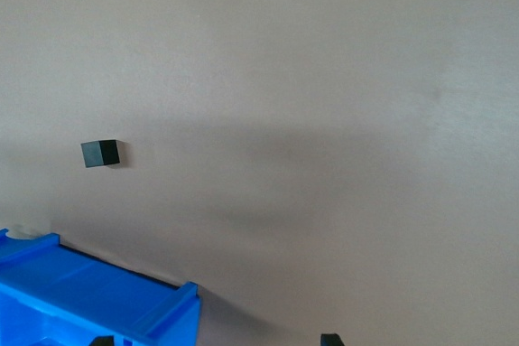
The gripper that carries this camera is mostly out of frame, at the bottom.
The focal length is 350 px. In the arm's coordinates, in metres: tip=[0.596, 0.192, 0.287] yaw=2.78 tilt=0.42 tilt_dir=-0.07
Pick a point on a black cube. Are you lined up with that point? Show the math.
Black cube: pixel (100, 153)
Where the gripper would land: (324, 211)
Offset right in the picture ≈ -0.296 m
Offset up in the picture ≈ 0.069 m
Picture right, in the arm's axes = (cos(yaw), sin(yaw)) = (cos(2.78), sin(2.78)) = (-0.935, 0.354)
Picture up, in the arm's axes = (-sin(yaw), cos(yaw)) = (-0.354, -0.935)
Move = offset right × picture right + offset up × picture up = -0.296 × (-0.935, 0.354) + 0.069 × (-0.354, -0.935) = (0.252, -0.169) m
Target = tip + move = (0.596, 0.192) + (0.252, -0.169) = (0.848, 0.023) m
Length of the move = √(0.252² + (-0.169)²) = 0.303 m
Lined up (within 0.02 m)? 0.303 ≥ 0.02, so no
